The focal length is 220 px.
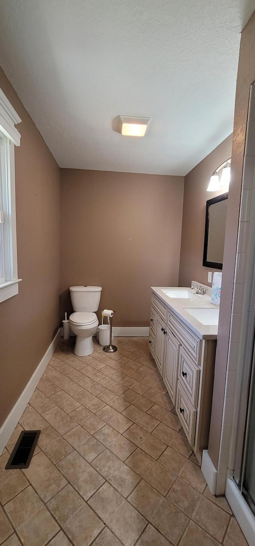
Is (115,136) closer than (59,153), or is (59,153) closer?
(115,136)

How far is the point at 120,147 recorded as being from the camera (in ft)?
7.47

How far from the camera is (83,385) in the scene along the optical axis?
207 cm

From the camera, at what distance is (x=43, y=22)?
1.05 metres

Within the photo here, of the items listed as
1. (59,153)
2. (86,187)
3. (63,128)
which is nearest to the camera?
(63,128)

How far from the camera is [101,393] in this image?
1967 mm

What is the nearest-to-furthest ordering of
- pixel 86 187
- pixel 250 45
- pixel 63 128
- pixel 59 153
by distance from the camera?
pixel 250 45 → pixel 63 128 → pixel 59 153 → pixel 86 187

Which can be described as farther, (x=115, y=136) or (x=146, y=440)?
(x=115, y=136)

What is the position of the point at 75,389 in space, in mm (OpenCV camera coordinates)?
(-469, 1063, 2006)

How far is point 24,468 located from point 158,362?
1.37 m

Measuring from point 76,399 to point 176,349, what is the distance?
959mm

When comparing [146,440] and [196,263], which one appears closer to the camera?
[146,440]

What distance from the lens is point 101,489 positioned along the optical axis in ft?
3.87

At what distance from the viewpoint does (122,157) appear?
252 centimetres

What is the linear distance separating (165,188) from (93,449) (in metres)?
2.95

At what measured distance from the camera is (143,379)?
220 cm

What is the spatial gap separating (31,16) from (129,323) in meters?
2.99

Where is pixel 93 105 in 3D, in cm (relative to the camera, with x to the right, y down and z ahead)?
(-25, -124, 163)

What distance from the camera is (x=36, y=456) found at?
1359 millimetres

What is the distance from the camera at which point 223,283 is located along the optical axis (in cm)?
117

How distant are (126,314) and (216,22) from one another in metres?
2.85

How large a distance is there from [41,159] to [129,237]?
4.71 feet

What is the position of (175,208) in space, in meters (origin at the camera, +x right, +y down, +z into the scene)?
(0.69, -0.91, 3.13)
